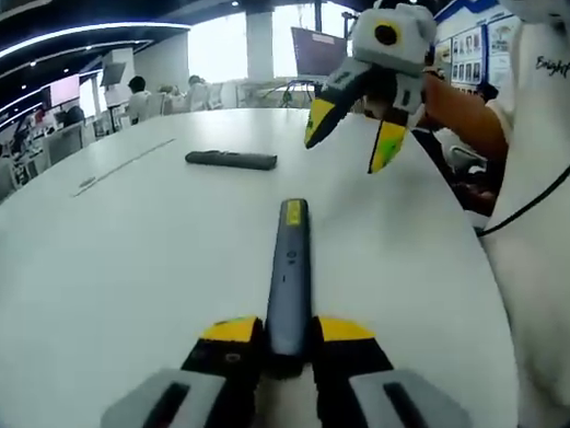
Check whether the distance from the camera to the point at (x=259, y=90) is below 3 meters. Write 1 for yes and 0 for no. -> 0
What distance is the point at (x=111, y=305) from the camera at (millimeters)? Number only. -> 122
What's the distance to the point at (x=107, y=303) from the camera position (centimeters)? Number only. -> 12.2
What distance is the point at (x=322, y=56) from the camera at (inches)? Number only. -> 32.0
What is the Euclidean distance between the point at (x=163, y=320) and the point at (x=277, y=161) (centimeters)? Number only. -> 26.5
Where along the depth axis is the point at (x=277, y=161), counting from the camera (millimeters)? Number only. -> 332
